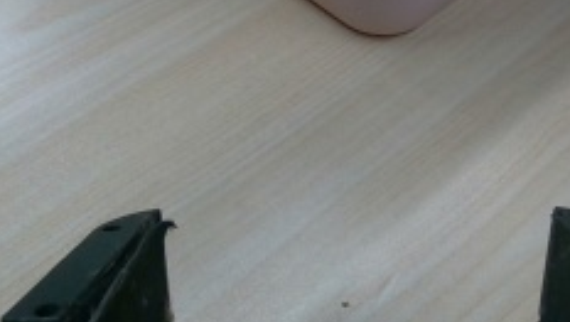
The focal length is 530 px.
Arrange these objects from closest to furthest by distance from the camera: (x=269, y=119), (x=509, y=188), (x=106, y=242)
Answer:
(x=106, y=242), (x=509, y=188), (x=269, y=119)

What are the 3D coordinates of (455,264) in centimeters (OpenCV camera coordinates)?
(4.7, 2.8, 14.2)

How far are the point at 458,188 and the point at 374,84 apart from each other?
4.8 centimetres

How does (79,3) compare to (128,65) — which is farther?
(79,3)

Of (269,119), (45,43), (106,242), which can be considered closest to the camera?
(106,242)

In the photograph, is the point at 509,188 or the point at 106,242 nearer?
the point at 106,242

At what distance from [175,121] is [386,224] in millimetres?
76

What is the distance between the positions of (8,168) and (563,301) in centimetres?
15.7

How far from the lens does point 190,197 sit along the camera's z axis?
0.521 ft

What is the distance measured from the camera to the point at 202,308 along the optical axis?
0.451ft

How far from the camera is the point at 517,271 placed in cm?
14.0

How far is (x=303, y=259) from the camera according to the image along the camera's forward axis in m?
0.14

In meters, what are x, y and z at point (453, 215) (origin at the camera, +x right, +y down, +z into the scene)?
(0.049, 0.016, 0.151)

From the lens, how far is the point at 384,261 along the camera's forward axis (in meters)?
0.14

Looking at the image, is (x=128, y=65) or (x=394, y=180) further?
(x=128, y=65)

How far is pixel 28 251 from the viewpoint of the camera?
0.495 ft

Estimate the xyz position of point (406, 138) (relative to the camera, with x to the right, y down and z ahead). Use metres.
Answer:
(0.039, -0.007, 0.168)

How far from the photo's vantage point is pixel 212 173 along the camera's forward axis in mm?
164

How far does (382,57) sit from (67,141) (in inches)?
4.30

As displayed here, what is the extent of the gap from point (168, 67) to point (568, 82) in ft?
0.46

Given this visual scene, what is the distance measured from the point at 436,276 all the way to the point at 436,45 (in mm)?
91

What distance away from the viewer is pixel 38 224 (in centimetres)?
15.6

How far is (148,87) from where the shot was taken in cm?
18.6
